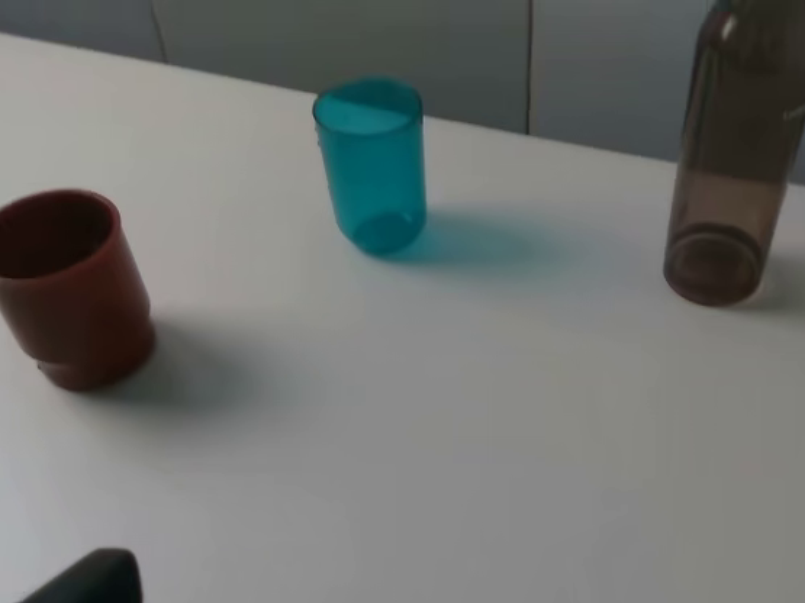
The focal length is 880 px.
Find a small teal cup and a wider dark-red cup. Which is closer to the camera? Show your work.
Small teal cup: at (373, 165), depth: about 47.9 cm
Wider dark-red cup: at (65, 287), depth: about 40.3 cm
Compare the depths: 40.3 < 47.9
Closer: wider dark-red cup
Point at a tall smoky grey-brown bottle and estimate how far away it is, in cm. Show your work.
Position in the image: (739, 158)
Edge pixels: (682, 140), (795, 158)
Size in pixels = sqrt((795 - 682)^2 + (158 - 140)^2) = 114 px
True size: about 5.3 cm
Depth = focal length * true size / size in pixels = 880 * 5.3 / 114 = 40.9 cm
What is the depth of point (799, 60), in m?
0.380
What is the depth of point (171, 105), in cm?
63.9
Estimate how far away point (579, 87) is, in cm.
71.4
